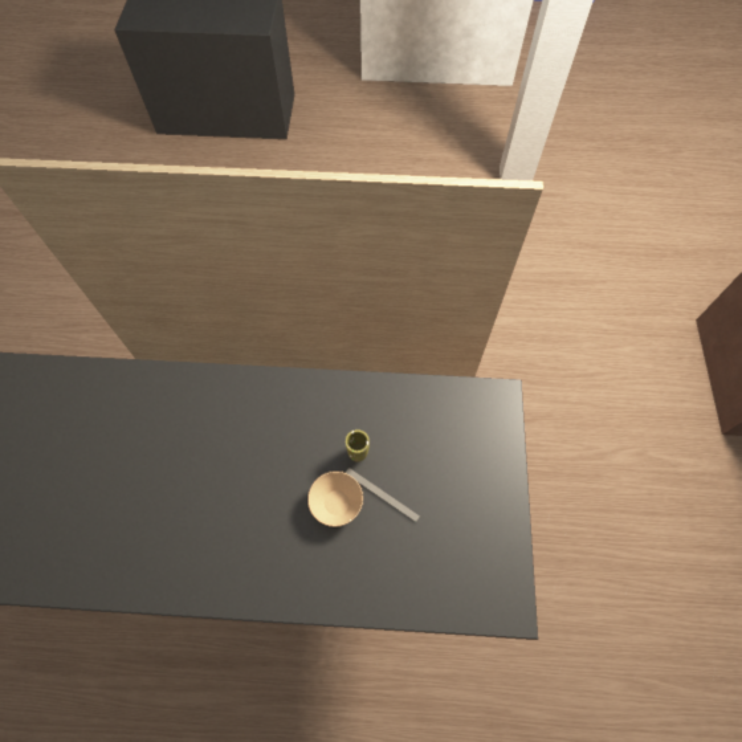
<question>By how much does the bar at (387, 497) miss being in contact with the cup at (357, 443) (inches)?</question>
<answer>about 0.7 in</answer>
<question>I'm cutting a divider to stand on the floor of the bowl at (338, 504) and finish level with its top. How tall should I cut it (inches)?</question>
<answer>about 1.4 in</answer>
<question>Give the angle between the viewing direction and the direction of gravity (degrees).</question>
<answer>about 27°</answer>
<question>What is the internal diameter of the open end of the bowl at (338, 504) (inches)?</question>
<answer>about 3.9 in</answer>
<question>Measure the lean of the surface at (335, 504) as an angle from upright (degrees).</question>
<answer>about 90°</answer>
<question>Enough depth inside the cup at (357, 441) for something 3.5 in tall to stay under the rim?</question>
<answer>no</answer>
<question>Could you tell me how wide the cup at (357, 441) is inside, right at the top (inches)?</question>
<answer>about 1.5 in</answer>
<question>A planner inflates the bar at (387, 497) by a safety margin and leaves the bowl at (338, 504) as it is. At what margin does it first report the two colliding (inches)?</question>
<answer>about 0.9 in</answer>
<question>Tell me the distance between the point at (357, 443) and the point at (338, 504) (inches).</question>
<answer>about 5.0 in</answer>
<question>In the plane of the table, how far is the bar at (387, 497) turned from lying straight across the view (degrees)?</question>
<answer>about 35°</answer>
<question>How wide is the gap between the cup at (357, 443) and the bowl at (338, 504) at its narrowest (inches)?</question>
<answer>about 1.4 in</answer>
